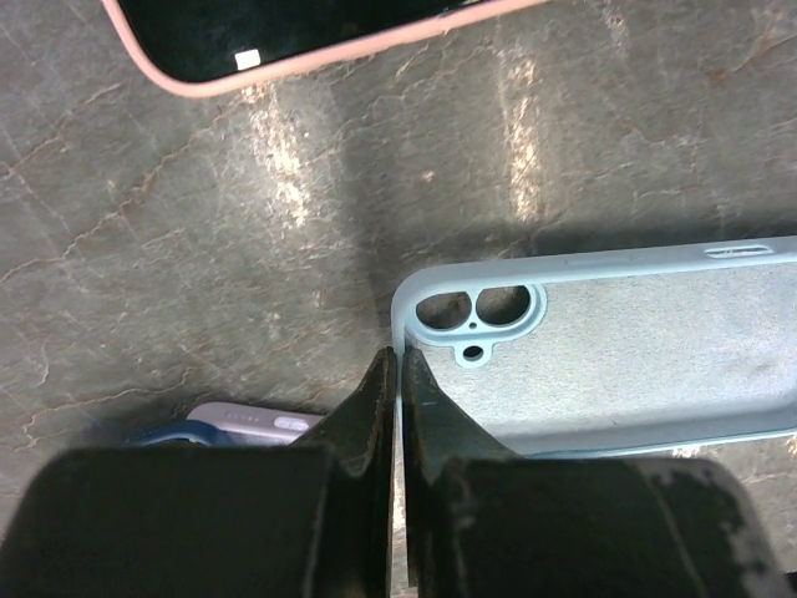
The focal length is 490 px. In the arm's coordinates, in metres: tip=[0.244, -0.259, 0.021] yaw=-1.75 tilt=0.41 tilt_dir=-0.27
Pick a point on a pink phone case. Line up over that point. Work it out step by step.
Pink phone case: at (438, 25)
Where the gripper would land: (399, 342)
Error right in the image ≈ 0.009 m
Error up in the image ≈ 0.090 m
Image right, in the arm's axes = (cos(yaw), sin(yaw)) = (cos(-1.75), sin(-1.75)) = (-0.178, -0.984)
Image up, in the arm's axes = (-sin(yaw), cos(yaw)) = (0.984, -0.178)
Move = error right × image right + error up × image up = 0.009 × (-0.178, -0.984) + 0.090 × (0.984, -0.178) = (0.087, -0.025) m
Goal = tip + move = (0.244, -0.259) + (0.087, -0.025) = (0.331, -0.284) m
Distance to move = √(0.087² + (-0.025)²) = 0.091 m
Lined up to begin with (within 0.02 m)? 0.091 ≥ 0.02, so no
